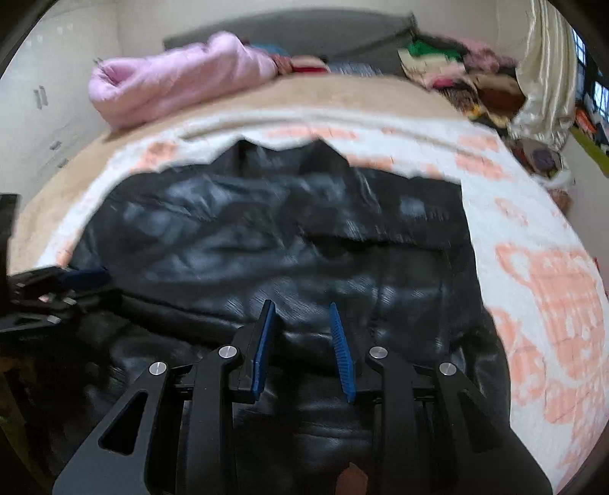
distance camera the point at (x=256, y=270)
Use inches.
Looks like 6.2 inches.
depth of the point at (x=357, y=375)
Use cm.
Estimated at 6.8 centimeters.
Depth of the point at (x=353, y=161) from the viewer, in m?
It's 0.312 meters away.
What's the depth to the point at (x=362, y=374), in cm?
The camera is 6.8 centimeters from the point at (x=362, y=374).
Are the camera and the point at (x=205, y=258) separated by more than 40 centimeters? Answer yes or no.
no
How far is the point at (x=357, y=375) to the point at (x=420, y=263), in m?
~0.091 meters
